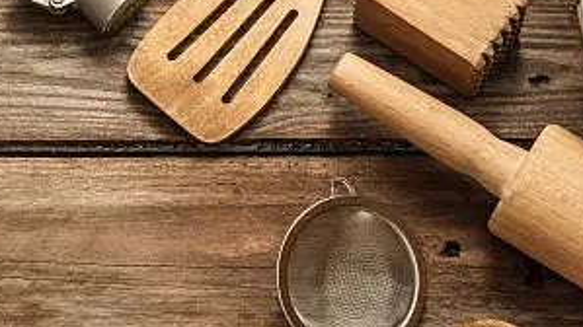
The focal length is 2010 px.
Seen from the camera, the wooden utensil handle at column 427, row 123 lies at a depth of 98.7 cm.
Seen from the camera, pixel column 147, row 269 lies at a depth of 103.2 cm.
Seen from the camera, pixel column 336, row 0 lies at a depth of 104.9 cm.
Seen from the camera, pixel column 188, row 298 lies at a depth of 102.9 cm.
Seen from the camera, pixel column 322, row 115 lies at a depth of 104.0 cm.
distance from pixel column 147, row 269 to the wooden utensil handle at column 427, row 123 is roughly 16.3 cm
